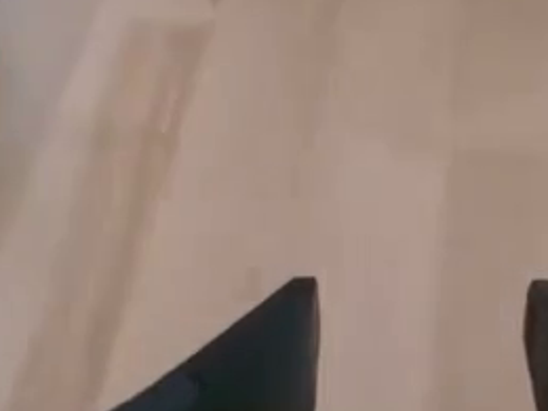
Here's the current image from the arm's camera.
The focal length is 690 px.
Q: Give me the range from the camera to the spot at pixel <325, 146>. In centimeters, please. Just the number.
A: 26.4
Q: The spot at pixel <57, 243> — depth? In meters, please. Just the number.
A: 0.255
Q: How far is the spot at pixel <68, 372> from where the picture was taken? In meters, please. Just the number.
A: 0.230
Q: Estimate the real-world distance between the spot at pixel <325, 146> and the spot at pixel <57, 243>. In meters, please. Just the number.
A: 0.104
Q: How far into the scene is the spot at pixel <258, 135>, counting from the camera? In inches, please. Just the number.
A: 10.6
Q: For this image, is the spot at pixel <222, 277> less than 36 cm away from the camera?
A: yep
